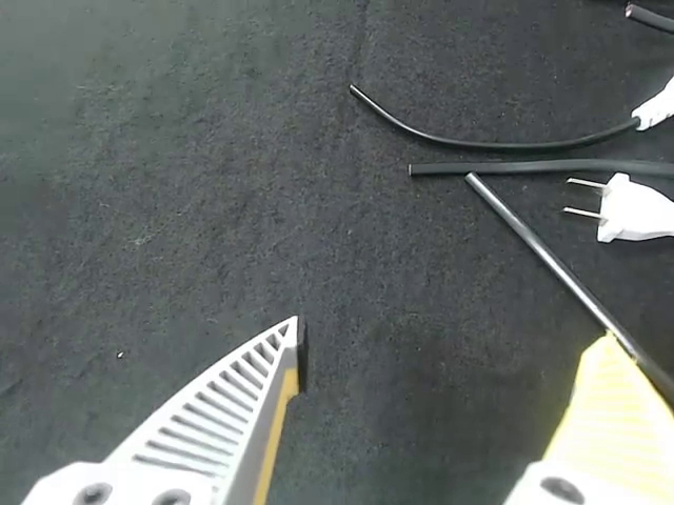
How far back from point x=615, y=54 is point x=36, y=162 along the optical axis? Use inches. 1.3
Tell me the distance from the viewpoint to the loose plug at x=636, y=208. Use inches. 6.8
Taking 19 inches as the threshold, is point x=469, y=217 beyond it from the camera? Answer yes or no. No.
How much deeper does point x=140, y=160 sit in the image than point x=135, y=320? Use inches. 1.4
Judging from the image, how far is point x=615, y=54 from the loose plug at x=636, y=208? Use inches. 3.4
Work out how far point x=353, y=289 is from the camera's viewpoint. Use inches. 7.5
